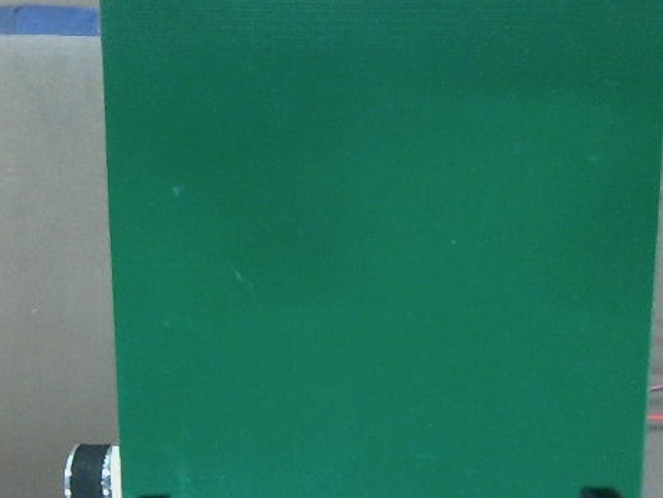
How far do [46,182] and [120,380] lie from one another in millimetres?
102

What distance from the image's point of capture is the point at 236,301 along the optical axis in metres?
0.18

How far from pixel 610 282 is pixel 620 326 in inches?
0.49

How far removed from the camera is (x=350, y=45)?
6.88 inches

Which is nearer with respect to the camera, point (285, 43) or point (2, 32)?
point (285, 43)

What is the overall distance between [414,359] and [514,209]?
4.9cm

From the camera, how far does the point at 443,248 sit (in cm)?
18.1

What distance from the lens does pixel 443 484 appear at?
0.19 meters

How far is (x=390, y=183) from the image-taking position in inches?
7.05

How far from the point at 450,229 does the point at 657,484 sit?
0.17 m

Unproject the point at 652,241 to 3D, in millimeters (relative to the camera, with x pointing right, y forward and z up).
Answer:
(87, 182, 2)

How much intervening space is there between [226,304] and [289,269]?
2.0 centimetres

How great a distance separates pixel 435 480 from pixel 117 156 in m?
0.12

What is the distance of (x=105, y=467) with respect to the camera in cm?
21.8

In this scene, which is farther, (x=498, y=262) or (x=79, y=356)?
(x=79, y=356)

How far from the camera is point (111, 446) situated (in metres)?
0.23

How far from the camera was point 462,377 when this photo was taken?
18.6 centimetres

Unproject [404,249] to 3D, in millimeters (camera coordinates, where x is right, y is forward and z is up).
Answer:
(20, 181, 0)

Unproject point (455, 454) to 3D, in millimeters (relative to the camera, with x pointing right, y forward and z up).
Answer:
(35, 189, -58)

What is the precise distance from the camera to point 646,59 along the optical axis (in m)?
0.18

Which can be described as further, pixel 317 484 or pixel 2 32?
pixel 2 32
